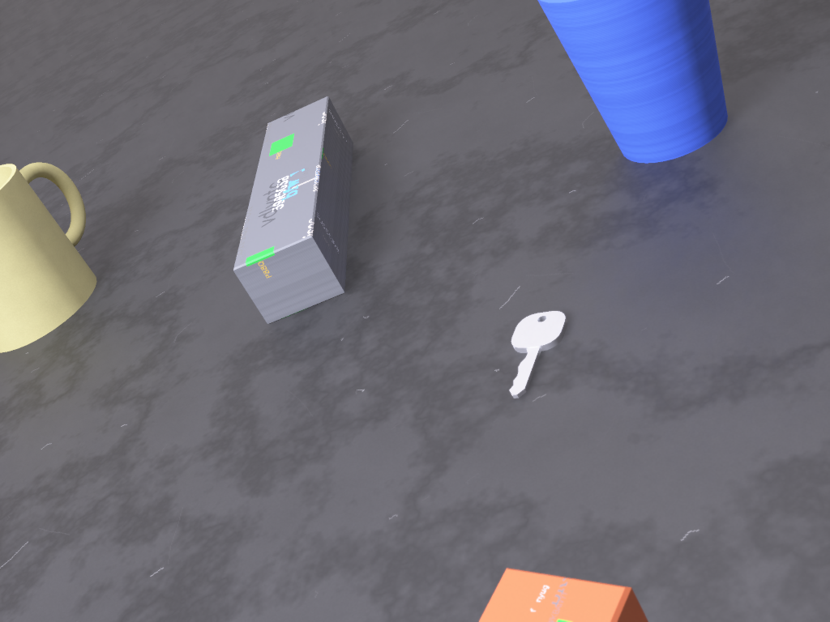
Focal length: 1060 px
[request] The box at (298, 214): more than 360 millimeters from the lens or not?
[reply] Yes
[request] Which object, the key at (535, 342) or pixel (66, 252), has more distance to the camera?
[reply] Pixel (66, 252)
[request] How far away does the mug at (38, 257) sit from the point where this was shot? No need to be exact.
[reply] 646 millimeters
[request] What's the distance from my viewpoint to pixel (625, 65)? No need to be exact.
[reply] 466 millimeters
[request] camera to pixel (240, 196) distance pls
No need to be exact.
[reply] 702 millimeters
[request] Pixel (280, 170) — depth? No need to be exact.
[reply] 601 millimeters
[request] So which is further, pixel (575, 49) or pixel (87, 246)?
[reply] Pixel (87, 246)
